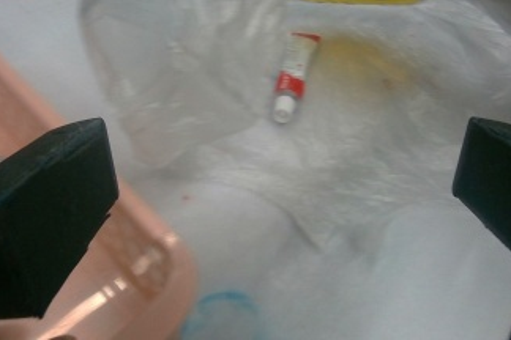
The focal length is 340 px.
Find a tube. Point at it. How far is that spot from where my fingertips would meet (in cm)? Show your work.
Where the fingertips would meet: pixel (283, 136), depth ≈ 10.8 cm
Tube: pixel (303, 41), depth ≈ 32.1 cm
Ahead = object depth - fingertip depth = 32.1 - 10.8 = 21.3 cm
Right of the fingertips ≈ 2.8 cm
Down from the fingertips ≈ -9.9 cm
Straight-line distance = √(ahead² + right² + down²) = √(21.3² + 2.8² + (-9.9)²) = 23.7 cm
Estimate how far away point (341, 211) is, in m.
0.215
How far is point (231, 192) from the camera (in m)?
0.215
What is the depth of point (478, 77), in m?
0.331
